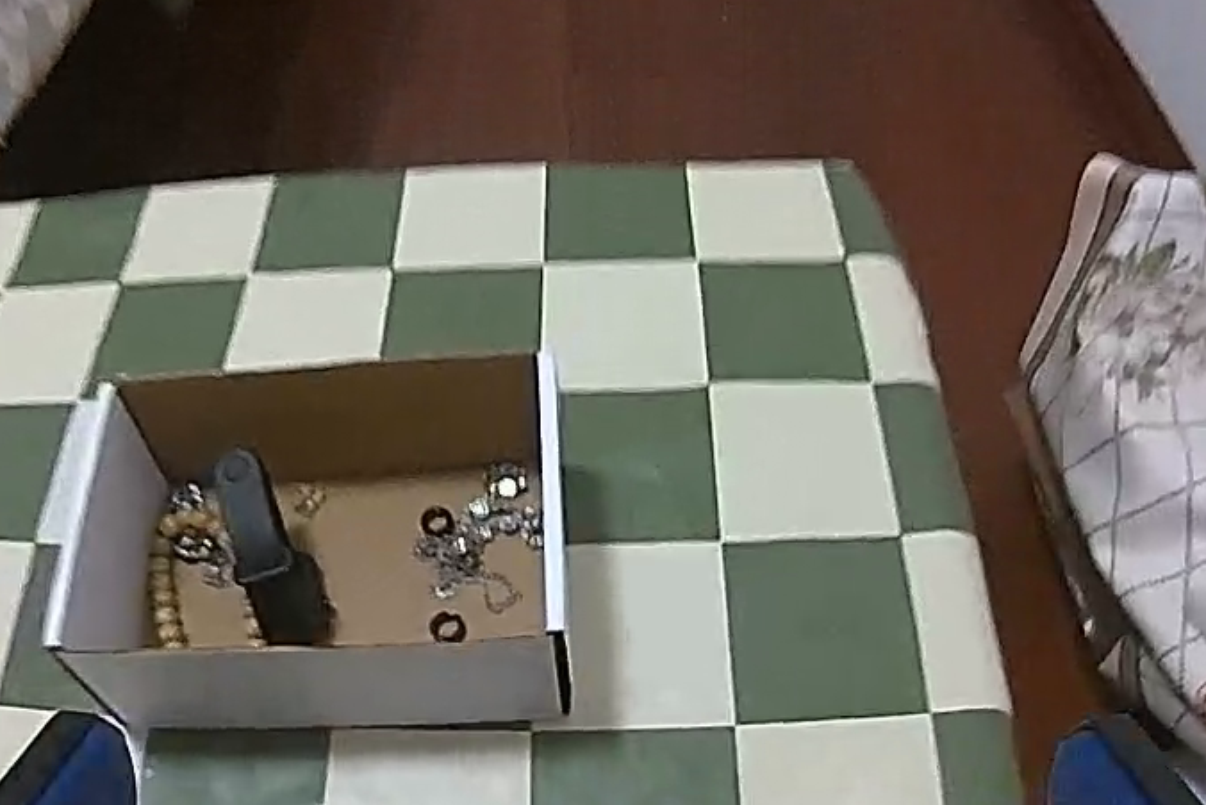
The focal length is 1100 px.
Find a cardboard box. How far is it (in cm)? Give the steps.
Location: (395, 439)
Endpoints: (297, 370), (308, 727)
Apparent span = √((308 - 297)² + (727 - 370)²) = 357 px
Real span ≈ 13.9 cm
Depth = focal length · real span / apparent span = 1100 · 13.9 / 357 = 42.8 cm
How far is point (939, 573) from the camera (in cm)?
43.7
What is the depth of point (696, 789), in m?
0.385
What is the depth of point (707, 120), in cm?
133.6
